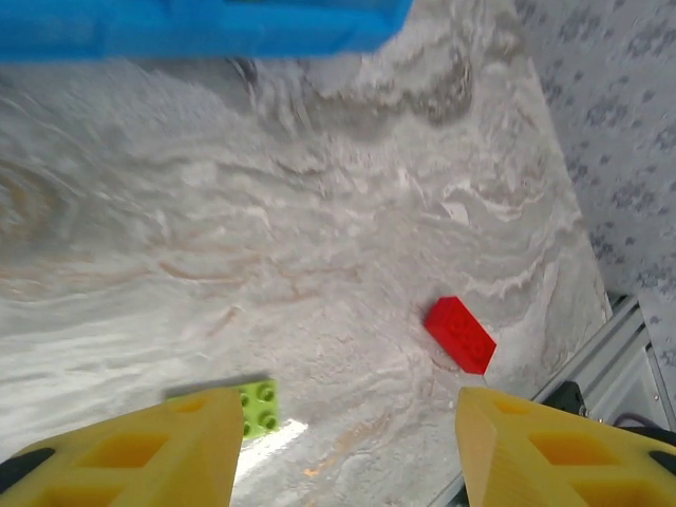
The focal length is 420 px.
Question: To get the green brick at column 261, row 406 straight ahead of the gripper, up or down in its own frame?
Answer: The gripper should go down.

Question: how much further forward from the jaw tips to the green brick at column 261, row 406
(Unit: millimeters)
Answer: Approx. 114mm.

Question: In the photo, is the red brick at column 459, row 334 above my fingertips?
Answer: Yes.

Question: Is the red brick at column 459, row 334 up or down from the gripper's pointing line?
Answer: Move the gripper down.

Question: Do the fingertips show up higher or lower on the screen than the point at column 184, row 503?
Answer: The fingertips are higher in the image.

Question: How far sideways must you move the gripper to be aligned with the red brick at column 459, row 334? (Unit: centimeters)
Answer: 9.1cm to the right or so.

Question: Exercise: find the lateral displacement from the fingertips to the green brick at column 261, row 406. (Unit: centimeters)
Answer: 5.1cm to the left, approximately.

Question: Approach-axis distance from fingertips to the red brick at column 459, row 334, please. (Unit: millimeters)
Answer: Around 206mm to go.

